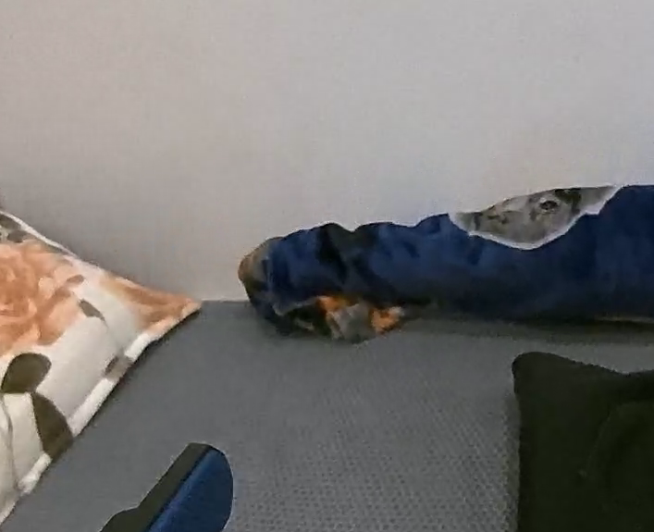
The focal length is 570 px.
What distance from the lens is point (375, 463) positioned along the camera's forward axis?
36.5cm

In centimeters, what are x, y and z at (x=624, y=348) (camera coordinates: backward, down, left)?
(-40.9, 6.7, -23.6)

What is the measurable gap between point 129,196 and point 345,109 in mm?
310

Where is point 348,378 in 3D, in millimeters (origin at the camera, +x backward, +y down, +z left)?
(-453, 90, -16)

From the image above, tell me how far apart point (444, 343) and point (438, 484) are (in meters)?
0.157

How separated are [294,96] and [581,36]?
0.919ft

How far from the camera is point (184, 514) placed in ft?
0.321

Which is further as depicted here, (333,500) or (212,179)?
(212,179)

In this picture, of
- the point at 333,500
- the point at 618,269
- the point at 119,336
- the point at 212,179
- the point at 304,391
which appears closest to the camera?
the point at 333,500

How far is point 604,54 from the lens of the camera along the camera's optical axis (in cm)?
43.2

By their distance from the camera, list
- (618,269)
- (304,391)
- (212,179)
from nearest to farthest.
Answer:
(618,269), (304,391), (212,179)

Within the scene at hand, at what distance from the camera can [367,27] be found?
0.501 metres

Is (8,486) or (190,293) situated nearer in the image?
(8,486)

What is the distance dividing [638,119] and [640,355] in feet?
0.703

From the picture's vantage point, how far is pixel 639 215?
0.401m

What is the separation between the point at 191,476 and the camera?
0.104 meters

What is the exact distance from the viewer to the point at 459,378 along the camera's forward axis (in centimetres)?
42.6

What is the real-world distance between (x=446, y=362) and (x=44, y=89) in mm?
610

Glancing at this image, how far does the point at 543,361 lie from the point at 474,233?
138mm

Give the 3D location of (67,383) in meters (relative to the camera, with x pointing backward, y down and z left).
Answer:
(-0.451, 0.096, 0.229)

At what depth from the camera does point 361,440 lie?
0.387 meters

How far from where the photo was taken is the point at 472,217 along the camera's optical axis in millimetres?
487

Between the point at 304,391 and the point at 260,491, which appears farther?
the point at 304,391
